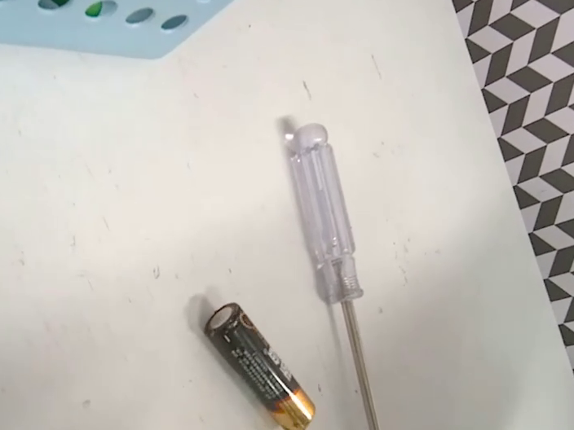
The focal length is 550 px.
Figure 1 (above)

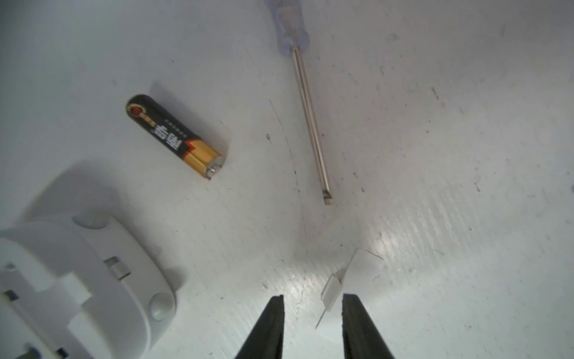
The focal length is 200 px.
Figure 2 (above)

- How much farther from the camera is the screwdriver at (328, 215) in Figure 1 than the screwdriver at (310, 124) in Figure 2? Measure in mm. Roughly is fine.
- 160 mm.
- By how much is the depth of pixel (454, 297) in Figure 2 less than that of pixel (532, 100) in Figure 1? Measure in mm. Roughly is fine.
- 528 mm.
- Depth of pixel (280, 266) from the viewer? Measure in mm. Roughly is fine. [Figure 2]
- About 117 mm.
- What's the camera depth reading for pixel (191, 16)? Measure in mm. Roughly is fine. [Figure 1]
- About 175 mm.
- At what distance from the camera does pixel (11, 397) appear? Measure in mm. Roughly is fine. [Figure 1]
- About 117 mm.
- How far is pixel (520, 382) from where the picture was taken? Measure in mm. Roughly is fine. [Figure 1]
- About 443 mm.
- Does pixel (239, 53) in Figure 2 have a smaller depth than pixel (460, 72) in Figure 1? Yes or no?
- Yes.
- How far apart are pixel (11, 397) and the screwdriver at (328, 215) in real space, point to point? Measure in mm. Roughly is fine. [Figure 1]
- About 171 mm.
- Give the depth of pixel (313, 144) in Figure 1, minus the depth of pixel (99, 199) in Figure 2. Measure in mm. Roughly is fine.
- 145 mm.
